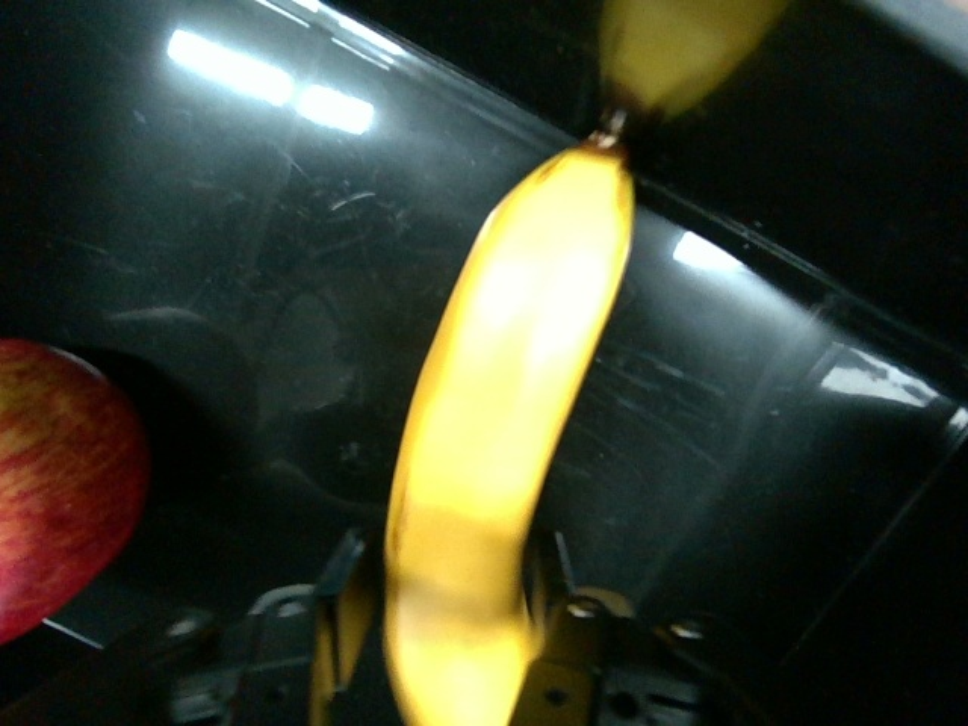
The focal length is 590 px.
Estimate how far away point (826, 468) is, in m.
0.168
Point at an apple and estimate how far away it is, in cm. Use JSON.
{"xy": [76, 462], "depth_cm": 13.6}
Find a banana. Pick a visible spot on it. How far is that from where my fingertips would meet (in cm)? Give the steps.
Where the fingertips would meet: pixel (452, 591), depth ~ 16.4 cm
Banana: pixel (533, 298), depth ~ 12.2 cm
Forward = object depth - fingertip depth = 12.2 - 16.4 = -4.2 cm
Right of the fingertips ~ 2.0 cm
Down from the fingertips ~ -7.7 cm
Total distance = sqrt(forward**2 + right**2 + down**2) = sqrt((-4.2)**2 + 2.0**2 + (-7.7)**2) = 9.0 cm
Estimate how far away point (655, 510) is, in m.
0.174
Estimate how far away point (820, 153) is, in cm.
13.6
